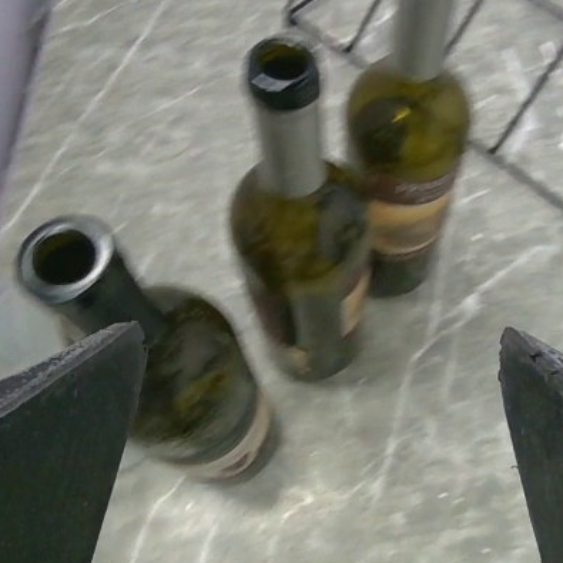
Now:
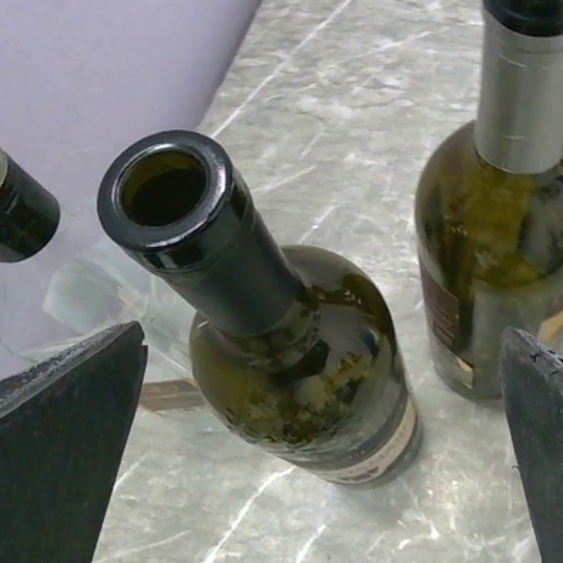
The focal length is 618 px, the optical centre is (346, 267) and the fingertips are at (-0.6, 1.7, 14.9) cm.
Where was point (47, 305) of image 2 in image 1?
out of view
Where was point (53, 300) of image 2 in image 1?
out of view
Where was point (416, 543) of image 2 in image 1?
[296, 512]
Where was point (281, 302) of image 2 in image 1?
[152, 326]
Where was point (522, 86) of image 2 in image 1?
[285, 139]
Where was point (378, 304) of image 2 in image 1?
[221, 319]
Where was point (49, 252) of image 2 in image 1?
out of view
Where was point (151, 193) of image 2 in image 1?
[54, 261]
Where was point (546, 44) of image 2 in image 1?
[294, 113]
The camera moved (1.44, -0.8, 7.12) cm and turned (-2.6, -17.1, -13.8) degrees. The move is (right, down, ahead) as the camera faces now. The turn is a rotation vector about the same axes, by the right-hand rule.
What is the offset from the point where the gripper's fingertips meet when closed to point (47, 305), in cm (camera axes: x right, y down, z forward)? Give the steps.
Match in image 1: out of view, so can't triangulate
Depth ≈ 21.9 cm
Right of the camera = (x − centre x) × depth ÷ focal length = (47 − 346) × 21.9 ÷ 618 = -10.6 cm
Down from the camera = (y − centre y) × depth ÷ focal length = (305 − 267) × 21.9 ÷ 618 = 1.3 cm
From the fingertips = (right, down, depth) − fingertips = (-10.6, 1.3, 21.9) − (-0.6, 1.7, 14.9) = (-10.0, -0.4, 7.0) cm
Would the fingertips close on that exact spot? no
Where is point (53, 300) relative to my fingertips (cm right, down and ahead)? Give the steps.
Match in image 1: out of view, so can't triangulate
Depth ≈ 21.8 cm
Right of the camera = (x − centre x) × depth ÷ focal length = (53 − 346) × 21.8 ÷ 618 = -10.3 cm
Down from the camera = (y − centre y) × depth ÷ focal length = (300 − 267) × 21.8 ÷ 618 = 1.2 cm
From the fingertips = (right, down, depth) − fingertips = (-10.3, 1.2, 21.8) − (-0.6, 1.7, 14.9) = (-9.7, -0.5, 6.9) cm
Would the fingertips close on that exact spot? no
